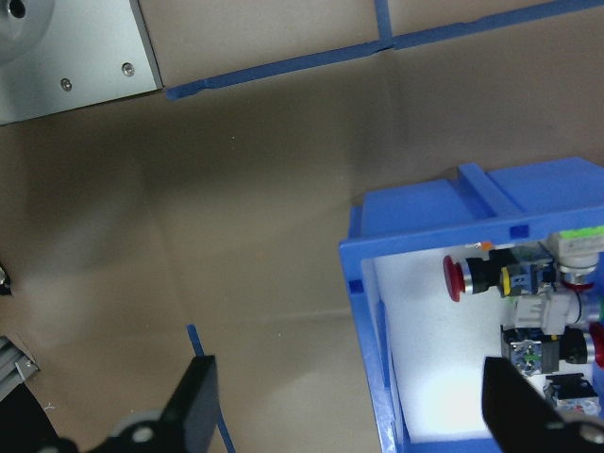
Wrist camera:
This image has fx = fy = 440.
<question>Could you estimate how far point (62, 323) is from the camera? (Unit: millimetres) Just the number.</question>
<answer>488</answer>
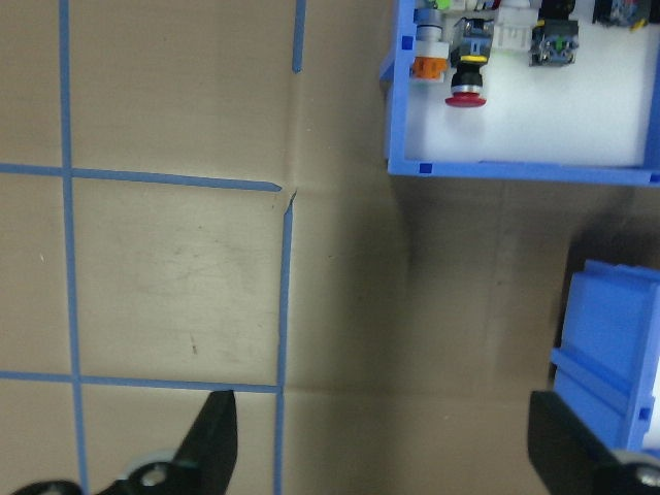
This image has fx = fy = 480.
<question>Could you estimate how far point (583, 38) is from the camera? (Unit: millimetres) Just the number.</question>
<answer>475</answer>
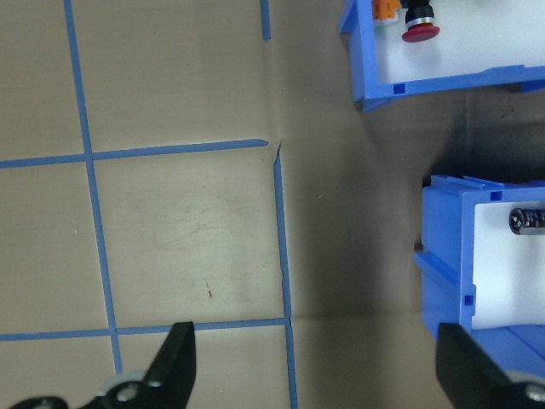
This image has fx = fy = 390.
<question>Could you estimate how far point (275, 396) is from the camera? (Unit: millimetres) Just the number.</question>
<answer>543</answer>
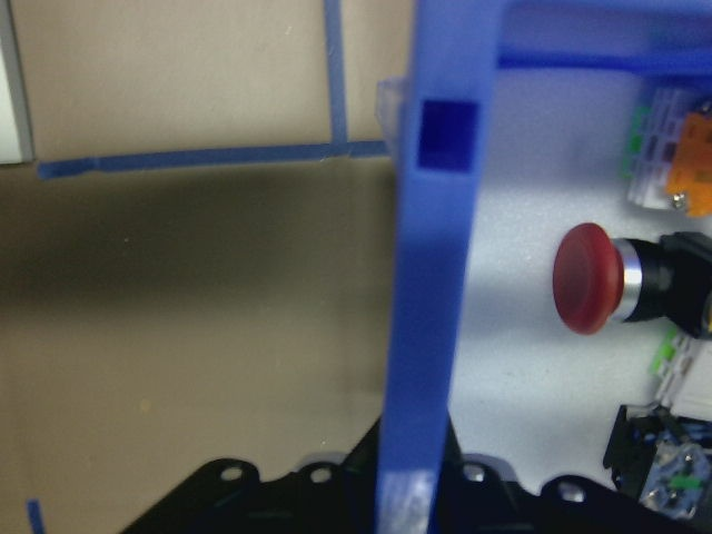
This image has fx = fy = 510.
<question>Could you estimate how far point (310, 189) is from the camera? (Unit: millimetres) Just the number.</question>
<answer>319</answer>
